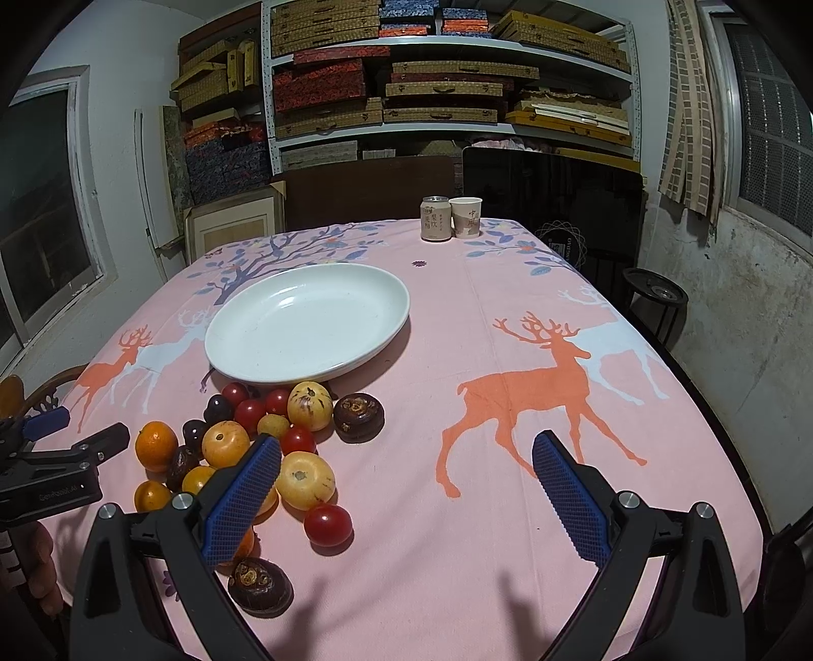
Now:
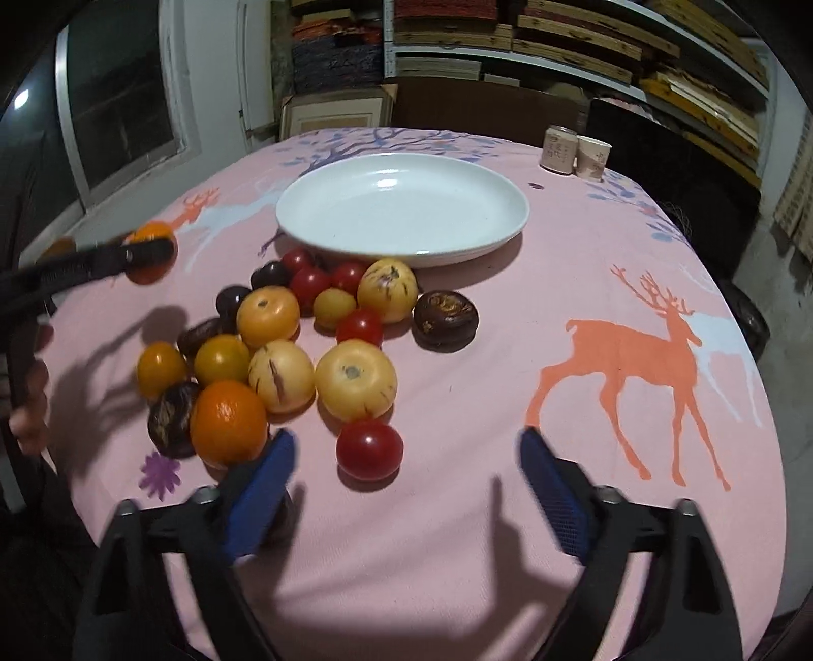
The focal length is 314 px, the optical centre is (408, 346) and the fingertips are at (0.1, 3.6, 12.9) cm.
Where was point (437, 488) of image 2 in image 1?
[384, 539]
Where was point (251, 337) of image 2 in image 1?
[218, 463]
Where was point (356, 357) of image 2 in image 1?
[299, 464]
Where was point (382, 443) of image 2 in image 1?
[335, 518]
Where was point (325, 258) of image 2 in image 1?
[256, 387]
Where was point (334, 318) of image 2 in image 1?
[275, 436]
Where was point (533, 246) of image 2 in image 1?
[421, 327]
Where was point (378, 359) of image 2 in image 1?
[315, 461]
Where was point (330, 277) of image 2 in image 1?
[264, 405]
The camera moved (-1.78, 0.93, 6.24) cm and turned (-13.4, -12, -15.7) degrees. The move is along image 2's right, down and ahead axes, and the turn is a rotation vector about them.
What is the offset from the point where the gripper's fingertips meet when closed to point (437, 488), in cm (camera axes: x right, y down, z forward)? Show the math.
In image 1: (384, 539)
Lens distortion: too large to triangulate
Depth ~ 13.9 cm
Right of the camera ~ 1.4 cm
Down from the camera ~ 6.8 cm
From the fingertips = (right, down, depth) - fingertips = (1.4, 6.8, 13.9) - (0.1, 3.6, 12.9) = (1.3, 3.2, 1.0) cm
If I closed now, would that point be between the fingertips? no
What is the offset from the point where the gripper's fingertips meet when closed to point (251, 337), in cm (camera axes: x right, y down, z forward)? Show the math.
In image 1: (218, 463)
Lens distortion: too large to triangulate
Depth ~ 18.0 cm
Right of the camera ~ -9.9 cm
Down from the camera ~ -0.6 cm
From the fingertips = (right, down, depth) - fingertips = (-9.9, -0.6, 18.0) - (0.1, 3.6, 12.9) = (-10.0, -4.2, 5.1) cm
If I closed now, would that point be between the fingertips? no
